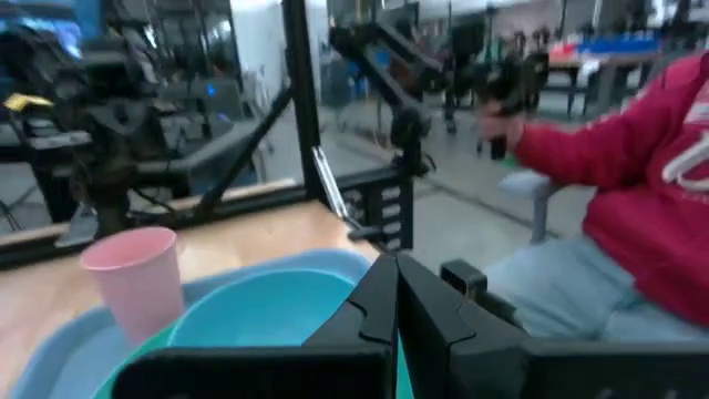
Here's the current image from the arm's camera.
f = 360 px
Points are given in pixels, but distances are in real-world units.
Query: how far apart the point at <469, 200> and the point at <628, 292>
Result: Straight line: 233.7 centimeters.
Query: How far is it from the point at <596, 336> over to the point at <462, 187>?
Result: Around 263.0 centimeters.
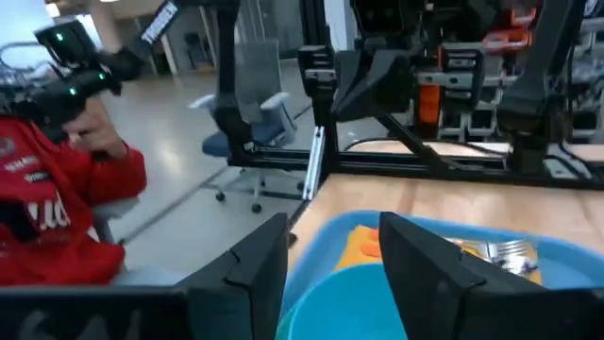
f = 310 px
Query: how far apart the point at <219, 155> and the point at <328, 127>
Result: Straight line: 149.5 centimeters.
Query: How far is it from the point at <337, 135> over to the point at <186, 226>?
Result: Around 172.3 centimeters.
